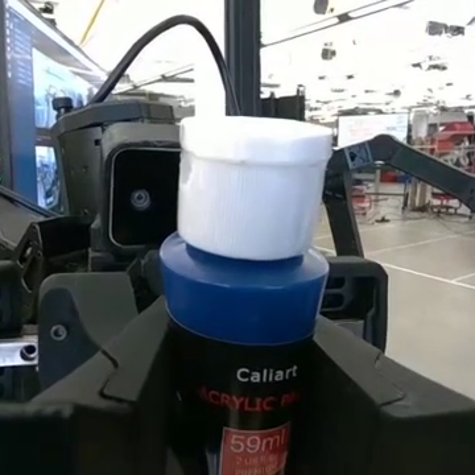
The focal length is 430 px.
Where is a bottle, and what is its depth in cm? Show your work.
Location: (244, 269)
Opposite edges: (165, 294), (321, 297)
Span in pixels = √((321 - 165)² + (297 - 294)²) = 156 px
True span ≈ 2.8 cm
Depth = focal length · true span / span in pixels = 430 · 2.8 / 156 = 7.7 cm
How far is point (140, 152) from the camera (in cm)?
16.4
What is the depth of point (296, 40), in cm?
516.6
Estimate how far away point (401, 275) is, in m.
3.706
